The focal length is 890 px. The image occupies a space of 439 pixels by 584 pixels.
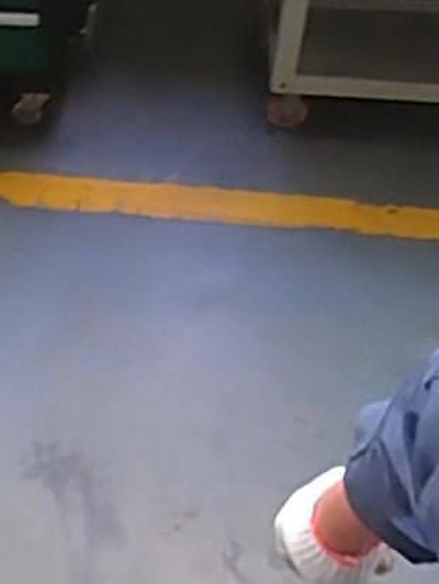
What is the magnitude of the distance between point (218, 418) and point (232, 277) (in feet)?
0.931

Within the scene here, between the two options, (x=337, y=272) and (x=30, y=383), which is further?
(x=337, y=272)

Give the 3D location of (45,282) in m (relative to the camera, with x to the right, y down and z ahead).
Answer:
(-0.345, -0.018, 1.767)

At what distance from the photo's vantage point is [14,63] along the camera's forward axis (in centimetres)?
185.9

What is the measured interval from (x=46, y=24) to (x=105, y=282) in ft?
1.790

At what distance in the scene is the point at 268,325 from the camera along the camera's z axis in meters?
1.802

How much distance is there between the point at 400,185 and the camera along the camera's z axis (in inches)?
87.06

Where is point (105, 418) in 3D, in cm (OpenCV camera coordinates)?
(-21.0, 22.7, 167.4)

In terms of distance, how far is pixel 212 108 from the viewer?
2.028 m

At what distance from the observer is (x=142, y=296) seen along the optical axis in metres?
1.796

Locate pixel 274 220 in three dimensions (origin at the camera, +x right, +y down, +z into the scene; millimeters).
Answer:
(113, -152, 1901)

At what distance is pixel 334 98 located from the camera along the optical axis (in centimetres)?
198.6

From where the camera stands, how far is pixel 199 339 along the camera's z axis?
1779 millimetres

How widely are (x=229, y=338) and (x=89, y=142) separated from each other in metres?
0.595

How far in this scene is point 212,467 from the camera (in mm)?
1682

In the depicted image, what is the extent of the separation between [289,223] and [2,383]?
67.9cm

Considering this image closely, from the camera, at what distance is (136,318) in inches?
69.91

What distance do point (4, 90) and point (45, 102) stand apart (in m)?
0.096

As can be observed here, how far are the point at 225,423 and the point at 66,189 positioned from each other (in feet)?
1.989
